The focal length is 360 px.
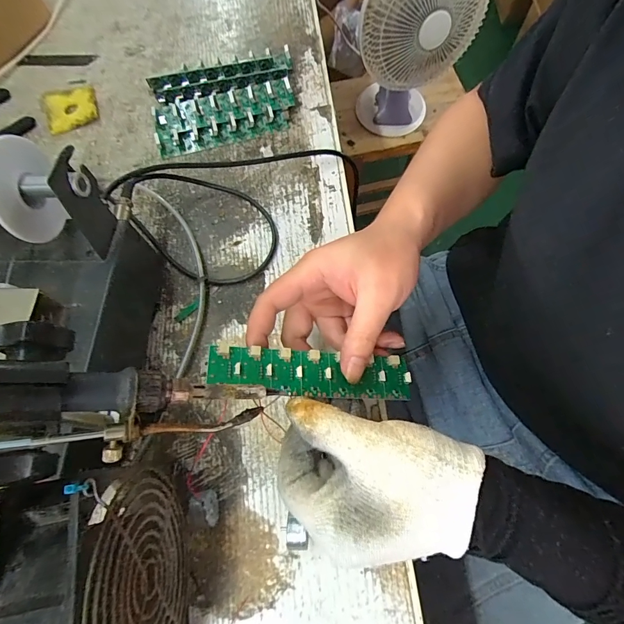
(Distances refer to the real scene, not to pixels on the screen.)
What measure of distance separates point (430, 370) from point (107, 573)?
34.4cm

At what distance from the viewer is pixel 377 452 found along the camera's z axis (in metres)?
0.182

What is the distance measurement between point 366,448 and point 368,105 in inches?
30.56

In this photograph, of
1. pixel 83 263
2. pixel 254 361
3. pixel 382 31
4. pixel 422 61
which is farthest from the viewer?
pixel 422 61

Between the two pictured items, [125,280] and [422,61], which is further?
[422,61]

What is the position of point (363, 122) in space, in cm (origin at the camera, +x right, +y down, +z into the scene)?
(10.8, -39.9, 75.4)

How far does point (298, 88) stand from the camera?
399mm

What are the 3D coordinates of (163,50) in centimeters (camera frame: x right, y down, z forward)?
(-17.8, -31.3, 42.9)

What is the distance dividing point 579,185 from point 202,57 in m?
0.418

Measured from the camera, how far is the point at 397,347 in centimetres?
26.7

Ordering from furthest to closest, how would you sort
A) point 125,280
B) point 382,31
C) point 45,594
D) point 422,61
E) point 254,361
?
1. point 422,61
2. point 382,31
3. point 125,280
4. point 254,361
5. point 45,594

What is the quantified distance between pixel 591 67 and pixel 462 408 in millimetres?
306

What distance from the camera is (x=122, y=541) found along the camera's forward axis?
0.590ft

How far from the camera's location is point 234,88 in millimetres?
383

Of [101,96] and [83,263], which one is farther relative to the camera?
[101,96]

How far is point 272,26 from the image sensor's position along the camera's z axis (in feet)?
1.418

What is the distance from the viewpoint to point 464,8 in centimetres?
57.4

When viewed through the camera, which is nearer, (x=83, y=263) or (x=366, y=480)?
(x=366, y=480)

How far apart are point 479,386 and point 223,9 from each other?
1.787ft

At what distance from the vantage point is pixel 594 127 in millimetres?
238

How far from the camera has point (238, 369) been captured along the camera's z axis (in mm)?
224

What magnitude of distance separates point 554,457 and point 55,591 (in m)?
0.414

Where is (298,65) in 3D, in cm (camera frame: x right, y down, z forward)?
(-1.5, -28.0, 40.8)
